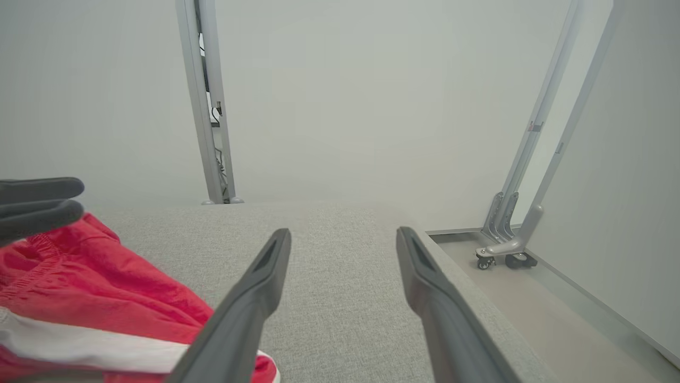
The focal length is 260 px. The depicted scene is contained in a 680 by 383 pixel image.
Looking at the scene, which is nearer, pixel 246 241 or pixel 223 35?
pixel 246 241

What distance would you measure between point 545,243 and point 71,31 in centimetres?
136.1

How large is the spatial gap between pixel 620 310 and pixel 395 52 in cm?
90.5

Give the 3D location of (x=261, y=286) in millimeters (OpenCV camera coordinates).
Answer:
(-22, 27, 75)

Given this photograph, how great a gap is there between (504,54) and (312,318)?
89.3 cm

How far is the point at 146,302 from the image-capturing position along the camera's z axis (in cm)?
20.8

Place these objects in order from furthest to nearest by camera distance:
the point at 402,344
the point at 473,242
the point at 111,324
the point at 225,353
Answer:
the point at 473,242 → the point at 402,344 → the point at 111,324 → the point at 225,353

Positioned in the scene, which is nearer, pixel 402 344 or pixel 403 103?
pixel 402 344

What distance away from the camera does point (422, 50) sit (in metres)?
0.697

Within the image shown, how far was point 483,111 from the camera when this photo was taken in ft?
2.698

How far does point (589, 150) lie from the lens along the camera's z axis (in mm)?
711

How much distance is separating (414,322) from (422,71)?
0.676 meters

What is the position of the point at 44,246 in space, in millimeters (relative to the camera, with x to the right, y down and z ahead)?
(-279, 52, 236)

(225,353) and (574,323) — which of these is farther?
(574,323)

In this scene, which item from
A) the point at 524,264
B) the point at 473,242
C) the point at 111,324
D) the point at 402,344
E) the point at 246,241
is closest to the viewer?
the point at 111,324

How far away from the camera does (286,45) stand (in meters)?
0.621

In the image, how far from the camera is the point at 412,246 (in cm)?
9.2

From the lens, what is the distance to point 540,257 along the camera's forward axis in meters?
0.859

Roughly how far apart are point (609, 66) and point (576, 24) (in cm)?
19.9

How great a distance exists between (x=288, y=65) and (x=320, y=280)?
54.7 cm

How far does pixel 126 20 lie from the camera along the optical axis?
20.40 inches

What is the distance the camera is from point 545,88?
830 mm

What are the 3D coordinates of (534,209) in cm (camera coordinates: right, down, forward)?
(65.8, 5.9, 86.5)
